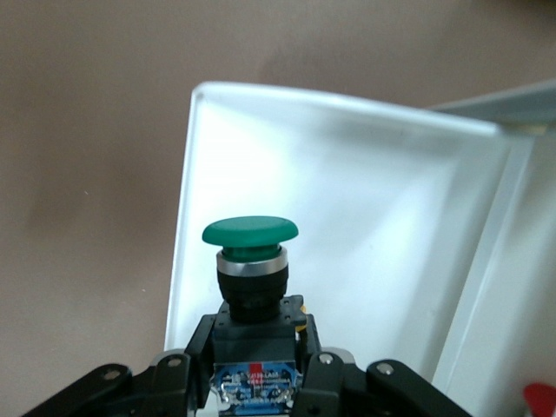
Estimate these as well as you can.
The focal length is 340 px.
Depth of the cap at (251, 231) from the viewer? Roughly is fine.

5 inches

